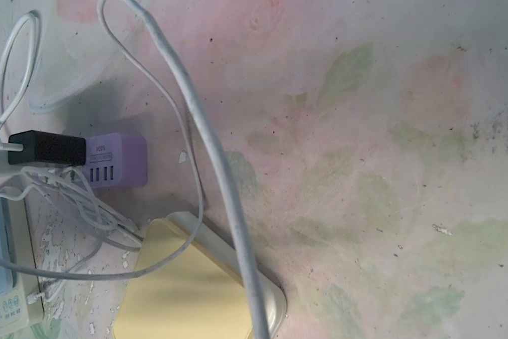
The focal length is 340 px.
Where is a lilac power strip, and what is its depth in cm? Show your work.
Pixel: (115, 167)
Edges: (86, 161), (146, 159)
Apparent size = √((146 - 86)² + (161 - 159)²) = 60 px
Actual size ≈ 6.3 cm
Depth = focal length × actual size / apparent size = 340 × 6.3 / 60 = 35.7 cm
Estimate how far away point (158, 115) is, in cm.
35.4
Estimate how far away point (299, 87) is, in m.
0.276
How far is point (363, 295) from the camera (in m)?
0.246
